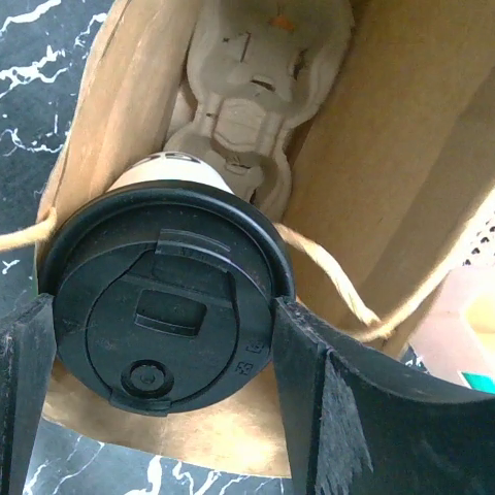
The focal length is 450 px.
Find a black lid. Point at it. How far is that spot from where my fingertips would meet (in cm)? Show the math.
Where the fingertips would meet: pixel (162, 305), depth ≈ 14.9 cm
Black lid: pixel (165, 270), depth ≈ 12.9 cm
Forward = object depth - fingertip depth = 12.9 - 14.9 = -2.0 cm
Right of the fingertips ≈ 0.2 cm
Down from the fingertips ≈ -1.2 cm
Distance = sqrt(forward^2 + right^2 + down^2) = sqrt((-2.0)^2 + 0.2^2 + (-1.2)^2) = 2.3 cm
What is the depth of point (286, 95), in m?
0.23
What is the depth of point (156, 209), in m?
0.13
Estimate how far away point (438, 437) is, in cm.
5.2
